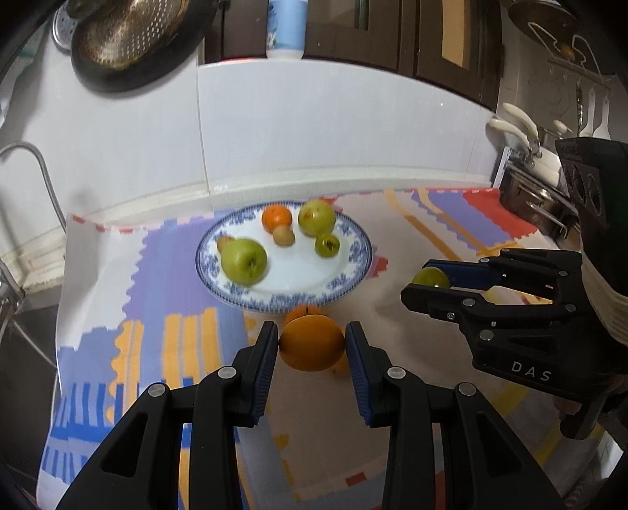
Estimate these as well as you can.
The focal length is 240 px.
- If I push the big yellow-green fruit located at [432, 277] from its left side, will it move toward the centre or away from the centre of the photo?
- Away from the centre.
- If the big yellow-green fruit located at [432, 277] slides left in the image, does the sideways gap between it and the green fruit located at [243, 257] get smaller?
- Yes.
